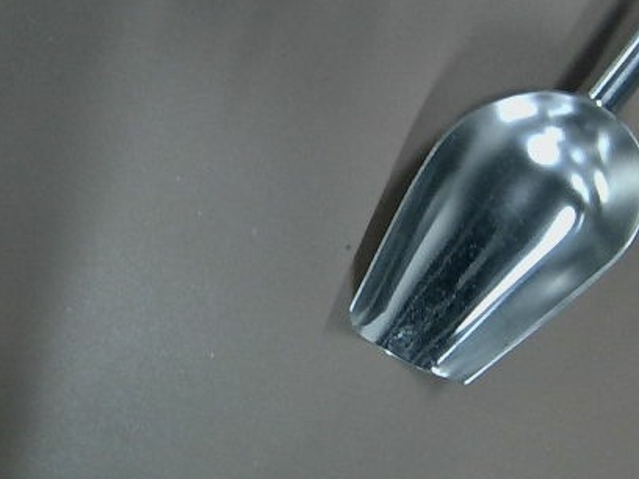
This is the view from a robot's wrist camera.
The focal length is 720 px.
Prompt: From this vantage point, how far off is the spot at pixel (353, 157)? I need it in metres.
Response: From where the picture was taken, the spot at pixel (353, 157) is about 0.339 m away.

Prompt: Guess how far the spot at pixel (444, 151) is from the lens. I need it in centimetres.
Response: In camera coordinates, the spot at pixel (444, 151) has a depth of 31.5 cm.

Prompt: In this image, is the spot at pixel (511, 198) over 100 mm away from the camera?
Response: Yes.

